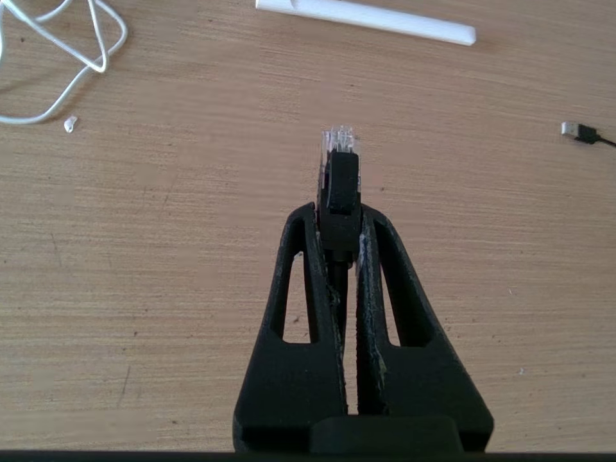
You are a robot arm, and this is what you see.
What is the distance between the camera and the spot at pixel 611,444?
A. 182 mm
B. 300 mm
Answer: B
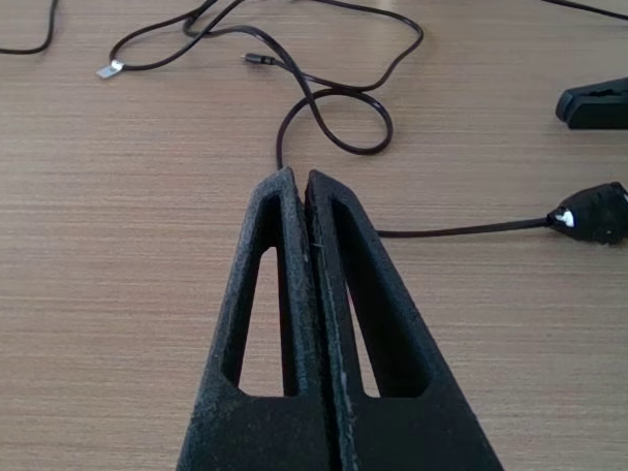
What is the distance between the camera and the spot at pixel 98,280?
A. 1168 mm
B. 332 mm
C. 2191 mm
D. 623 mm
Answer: B
